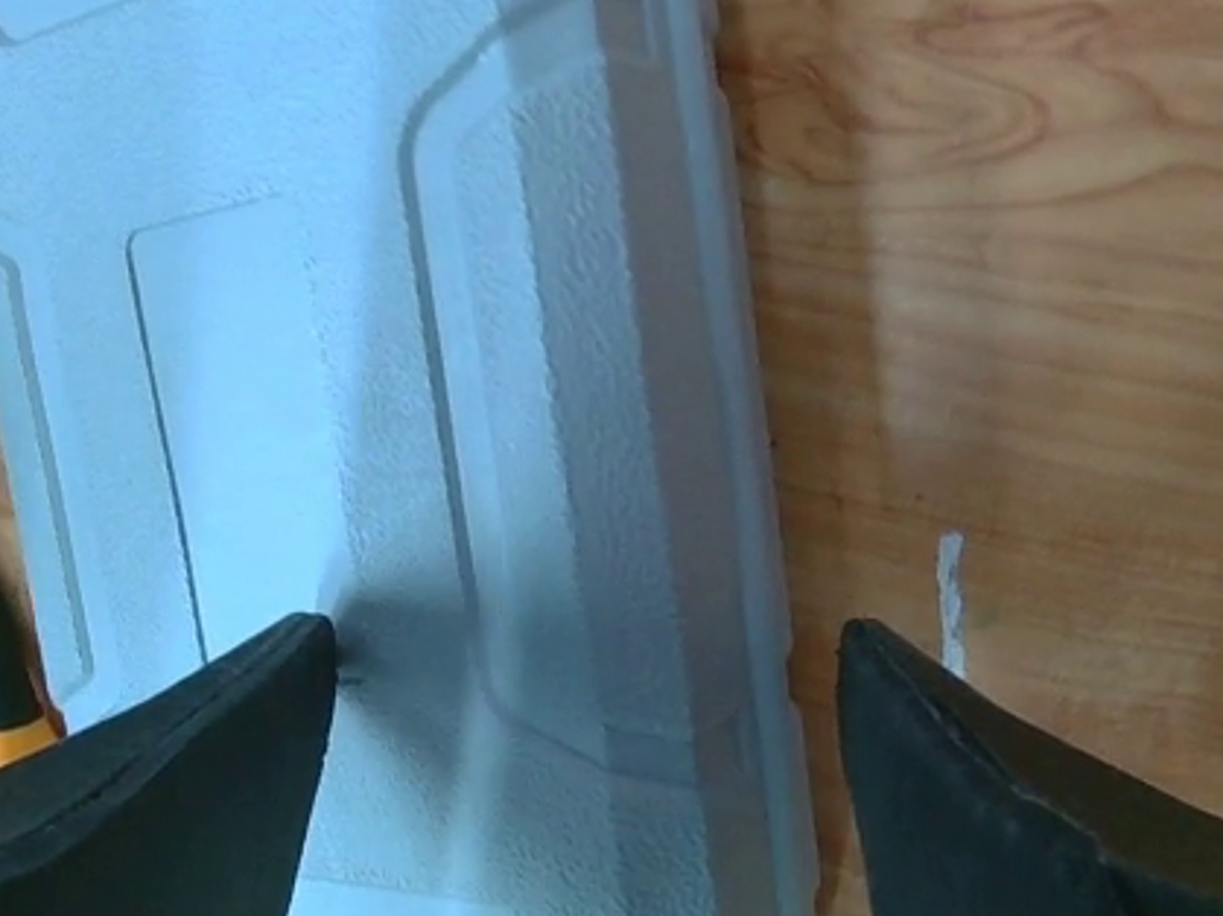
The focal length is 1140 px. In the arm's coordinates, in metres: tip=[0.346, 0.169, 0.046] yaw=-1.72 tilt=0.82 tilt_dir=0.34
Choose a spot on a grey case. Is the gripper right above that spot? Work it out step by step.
Grey case: at (334, 112)
Going straight down, the gripper lands at: (584, 646)
Gap right in the image ≈ -0.025 m
Gap up in the image ≈ 0.067 m
Image right, in the arm's axes = (cos(yaw), sin(yaw)) = (cos(-1.72), sin(-1.72)) = (-0.149, -0.989)
Image up, in the arm's axes = (-sin(yaw), cos(yaw)) = (0.989, -0.149)
Move = gap right * image right + gap up * image up = -0.025 * (-0.149, -0.989) + 0.067 * (0.989, -0.149) = (0.070, 0.015) m
Target = tip + move = (0.346, 0.169) + (0.070, 0.015) = (0.416, 0.184) m
Length of the move = sqrt(0.070^2 + 0.015^2) = 0.072 m
Lined up (within 0.02 m)? 0.072 >= 0.02, so no
